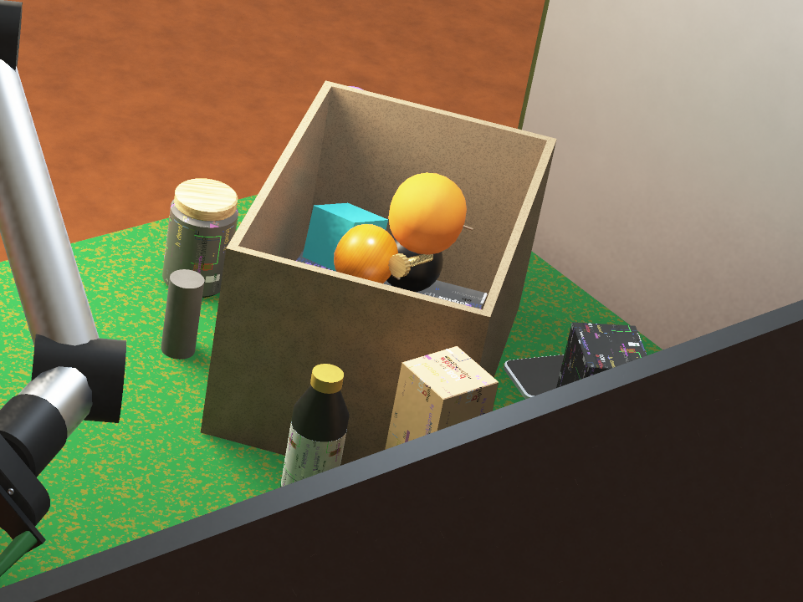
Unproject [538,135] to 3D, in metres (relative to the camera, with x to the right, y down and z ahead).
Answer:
(0.147, -0.178, 2.478)

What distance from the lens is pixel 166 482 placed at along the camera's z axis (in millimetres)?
2229

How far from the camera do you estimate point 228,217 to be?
246.8 centimetres

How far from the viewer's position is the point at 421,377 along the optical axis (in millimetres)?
2094

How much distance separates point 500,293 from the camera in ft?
7.281

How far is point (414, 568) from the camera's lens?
161.4 cm

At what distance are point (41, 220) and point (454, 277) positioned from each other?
2.690ft

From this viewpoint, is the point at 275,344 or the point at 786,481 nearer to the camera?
the point at 786,481

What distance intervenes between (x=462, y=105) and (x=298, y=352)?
224.2 centimetres

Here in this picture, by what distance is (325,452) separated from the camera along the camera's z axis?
2182 millimetres

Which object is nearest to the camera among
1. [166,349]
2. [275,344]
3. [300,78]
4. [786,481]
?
[786,481]

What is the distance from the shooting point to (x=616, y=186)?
2.877 meters

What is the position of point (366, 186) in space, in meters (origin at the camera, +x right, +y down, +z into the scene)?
(-0.039, -0.127, 2.551)

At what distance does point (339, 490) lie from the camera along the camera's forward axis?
1508 millimetres

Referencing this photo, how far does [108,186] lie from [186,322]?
1620 millimetres

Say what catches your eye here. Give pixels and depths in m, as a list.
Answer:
- bottle (317,426): 2.165 m
- cylinder (182,313): 2.375 m

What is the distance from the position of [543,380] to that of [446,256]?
0.201 m

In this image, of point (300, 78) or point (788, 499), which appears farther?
point (300, 78)
